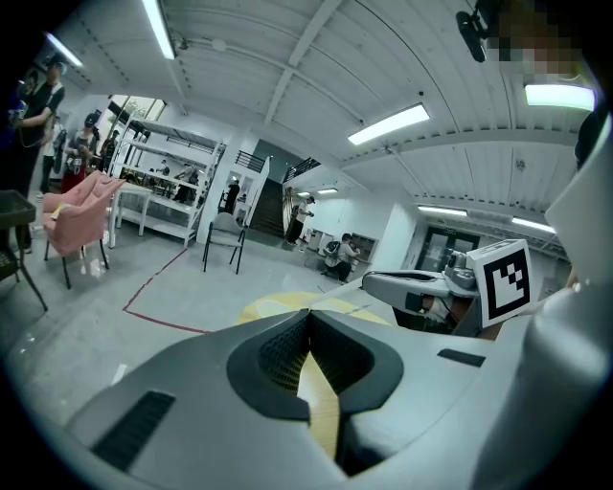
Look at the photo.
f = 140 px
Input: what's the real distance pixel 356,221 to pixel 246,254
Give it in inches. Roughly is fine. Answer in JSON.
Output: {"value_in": 127}
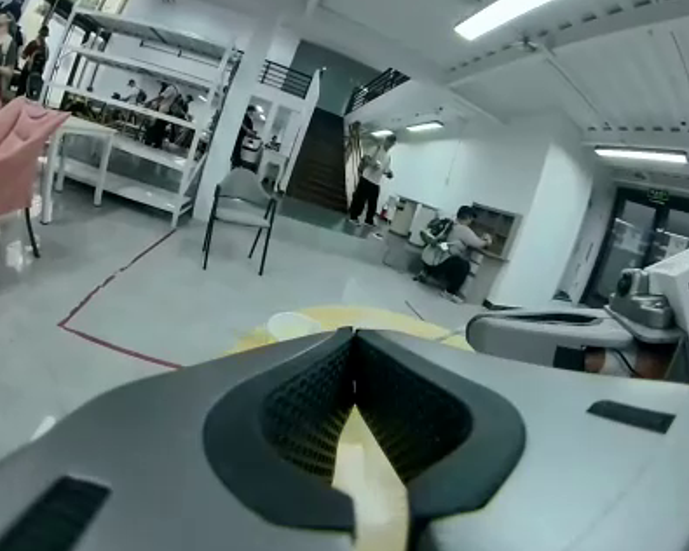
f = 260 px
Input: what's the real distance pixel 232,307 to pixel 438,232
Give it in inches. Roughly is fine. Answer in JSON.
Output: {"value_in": 108}
